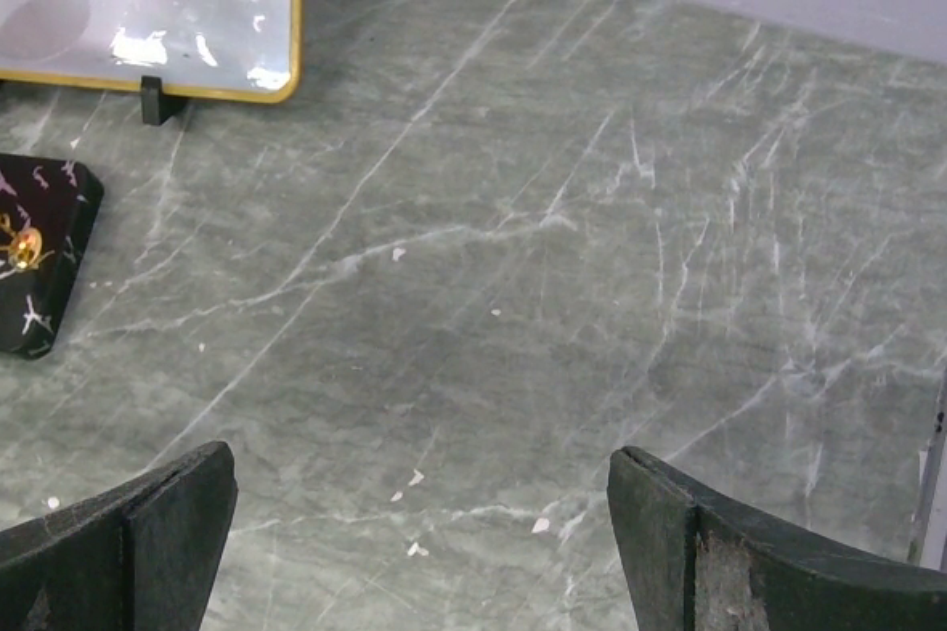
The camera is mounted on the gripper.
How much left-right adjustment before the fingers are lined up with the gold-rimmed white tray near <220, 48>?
14.8cm to the left
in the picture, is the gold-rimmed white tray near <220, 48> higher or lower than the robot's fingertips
higher
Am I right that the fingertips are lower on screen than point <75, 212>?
yes
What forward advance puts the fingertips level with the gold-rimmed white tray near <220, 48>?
approx. 35.3cm
